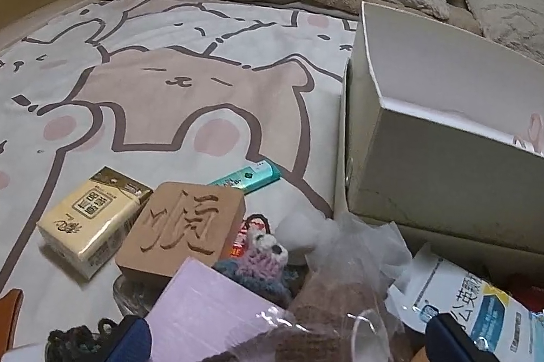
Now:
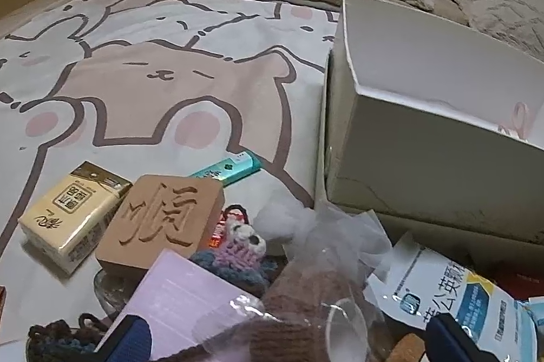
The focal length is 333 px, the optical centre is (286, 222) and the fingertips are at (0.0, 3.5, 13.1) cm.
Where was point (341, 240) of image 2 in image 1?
[364, 251]
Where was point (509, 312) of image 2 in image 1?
[523, 324]
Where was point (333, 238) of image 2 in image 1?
[356, 249]
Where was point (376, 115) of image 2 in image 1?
[399, 129]
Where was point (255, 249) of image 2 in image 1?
[277, 259]
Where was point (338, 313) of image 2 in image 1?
[363, 324]
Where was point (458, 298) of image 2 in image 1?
[475, 309]
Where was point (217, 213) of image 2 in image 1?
[239, 221]
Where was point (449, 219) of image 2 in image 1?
[466, 230]
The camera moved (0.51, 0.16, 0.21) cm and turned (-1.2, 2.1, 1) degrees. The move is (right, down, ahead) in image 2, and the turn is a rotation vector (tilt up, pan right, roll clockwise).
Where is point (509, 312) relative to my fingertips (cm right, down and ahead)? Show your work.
Match in image 1: (523, 324)
Lens distortion: too large to triangulate
Depth by eye ≈ 14.1 cm
Right of the camera ≈ 11.7 cm
Down from the camera ≈ 4.7 cm
From the fingertips = (right, down, depth) - fingertips = (11.7, 4.7, 14.1) - (0.0, 3.5, 13.1) = (11.7, 1.2, 1.0) cm
Would the fingertips close on that exact spot? no
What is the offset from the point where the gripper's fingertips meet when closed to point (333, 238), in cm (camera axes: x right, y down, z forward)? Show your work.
Match in image 1: (356, 249)
Lens distortion: small
Corrected for the turn = (356, 249) rotated by (1.2, -2.1, -1) degrees = (344, 241)
Disparity in x = 344 - 333 = 11 px
Pixels from centre = 344 - 286 = 58 px
Depth = (focal length · move right - pixels from centre · move ahead) / disparity = (333 · 0.51 - 58 · 0.21) / 11 = (169.83 - 12.18) / 11 = 157.65 / 11 = 14.3 cm
Right of the camera = (x - centre x) · depth / focal length = (333 - 286) · 14.3 / 333 = 2.0 cm
Down from the camera = (y - centre y) · depth / focal length = (238 - 222) · 14.3 / 333 = 0.7 cm
From the fingertips = (right, down, depth) - fingertips = (2.0, 0.7, 14.3) - (0.0, 3.5, 13.1) = (2.0, -2.8, 1.2) cm
Would the fingertips close on that exact spot? no
